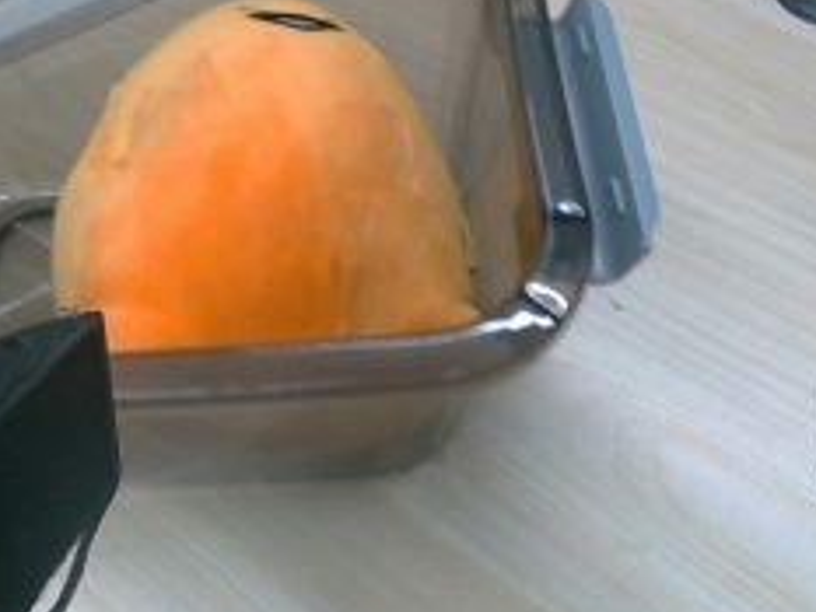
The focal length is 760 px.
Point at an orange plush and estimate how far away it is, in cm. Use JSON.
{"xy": [260, 225], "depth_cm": 18.3}
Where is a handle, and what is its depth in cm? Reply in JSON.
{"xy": [593, 68], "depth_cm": 20.6}
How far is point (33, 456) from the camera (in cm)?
7.1
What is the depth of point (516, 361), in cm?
14.6
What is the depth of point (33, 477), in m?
0.071
